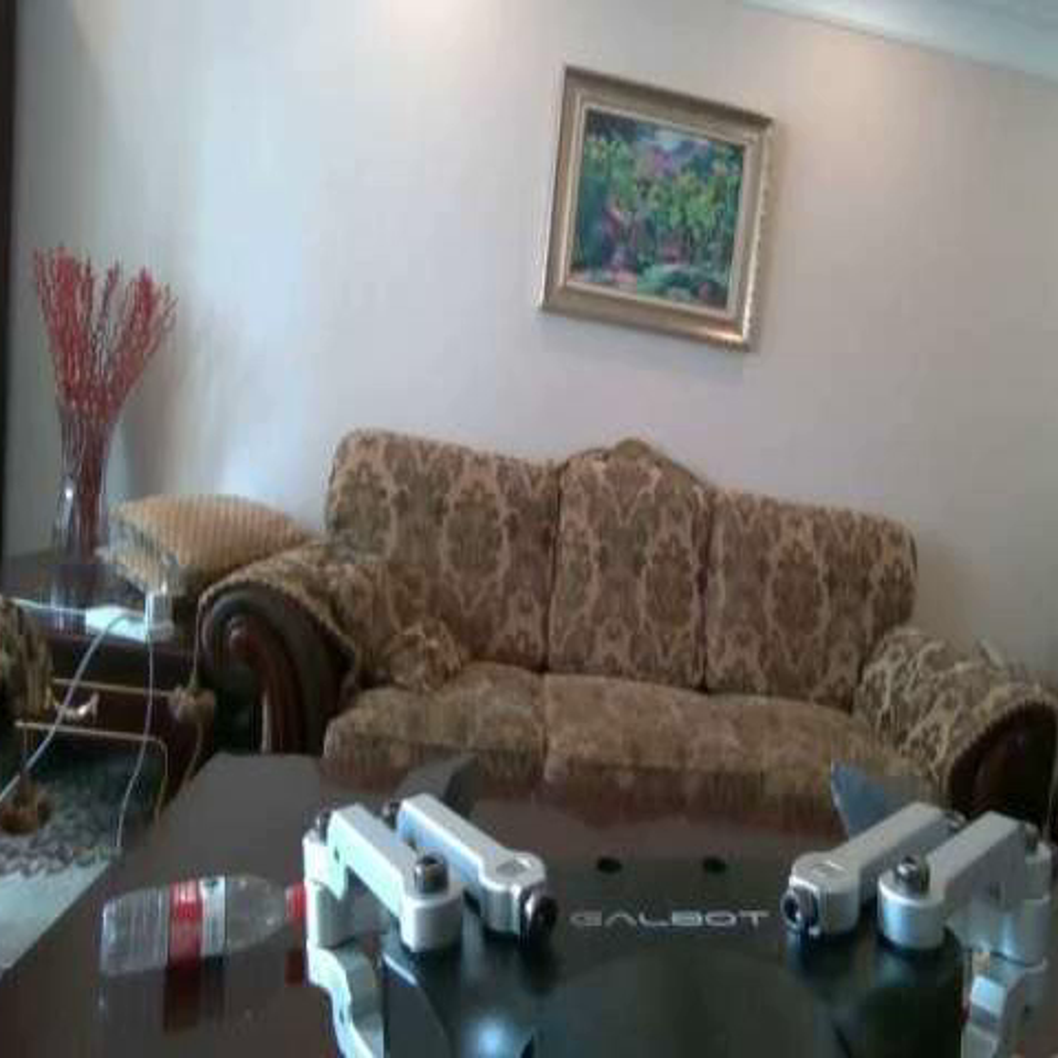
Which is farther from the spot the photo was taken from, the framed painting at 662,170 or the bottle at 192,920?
the framed painting

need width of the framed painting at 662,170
around 0.77 metres

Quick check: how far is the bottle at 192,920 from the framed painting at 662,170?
around 2.36 metres

